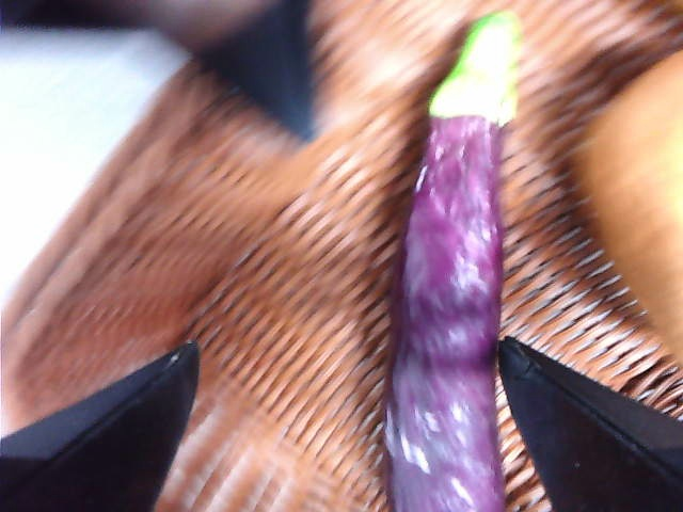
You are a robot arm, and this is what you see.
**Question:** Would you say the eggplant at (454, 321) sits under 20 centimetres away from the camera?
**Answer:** yes

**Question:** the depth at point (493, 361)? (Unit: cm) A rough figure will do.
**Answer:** It's roughly 12 centimetres from the lens.

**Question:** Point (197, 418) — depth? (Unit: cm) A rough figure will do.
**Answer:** Depth: 18 centimetres.

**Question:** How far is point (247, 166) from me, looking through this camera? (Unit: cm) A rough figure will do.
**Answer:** Estimated at 17 centimetres.

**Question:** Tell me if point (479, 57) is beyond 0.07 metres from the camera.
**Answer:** yes

